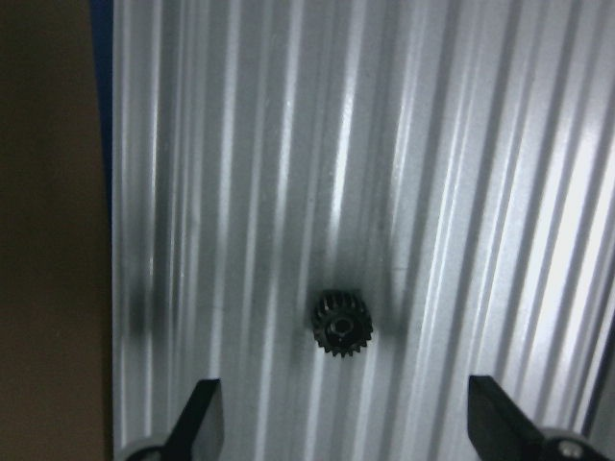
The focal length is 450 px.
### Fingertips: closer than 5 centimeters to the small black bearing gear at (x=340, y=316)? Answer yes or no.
Yes.

